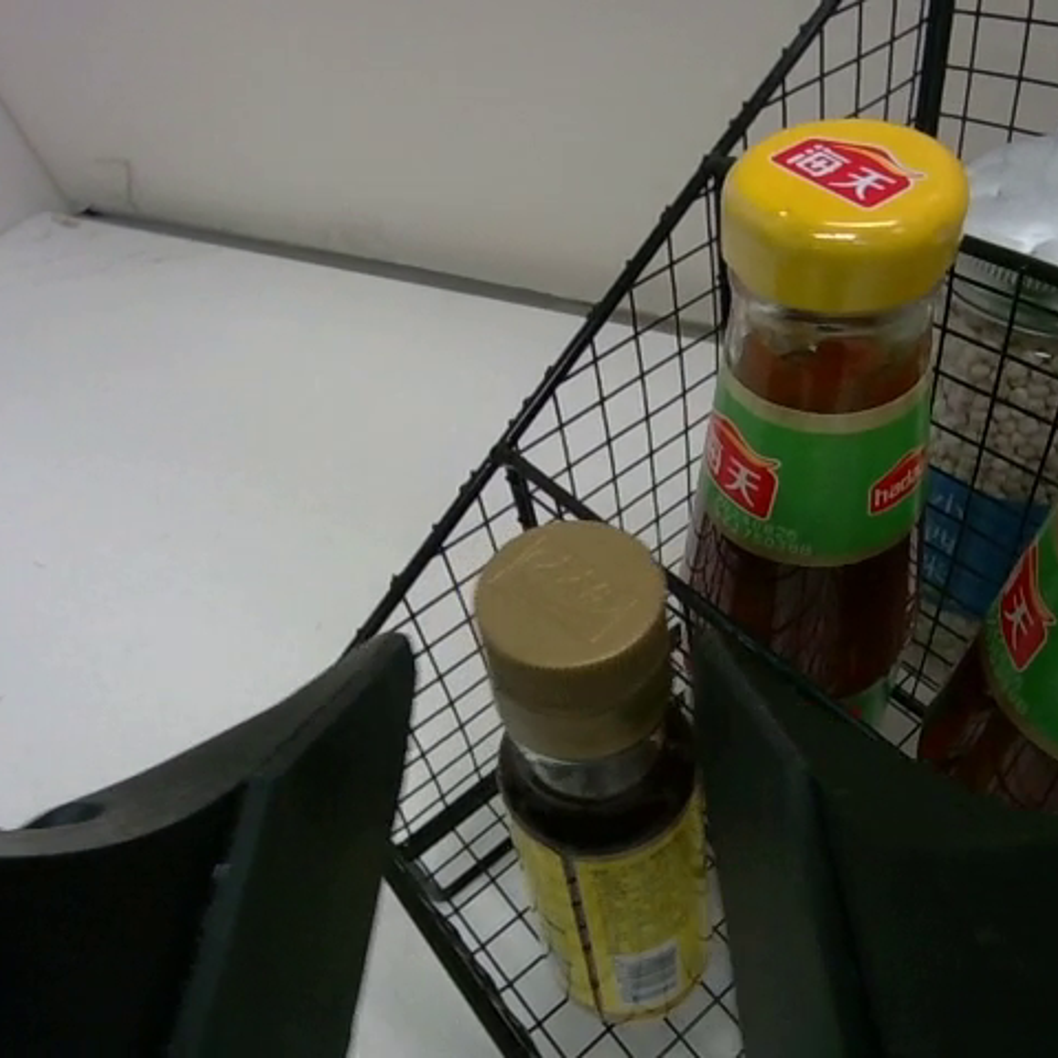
How wide do my fingers need to spread to hold the shaker lid at pixel x=567, y=605?
=> 2.5 centimetres.
Actual length of the shaker lid at pixel x=567, y=605, please.
=> 3.4 centimetres.
Please tell me the depth of the shaker lid at pixel x=567, y=605 as seen from the camera.
=> 12.0 centimetres.
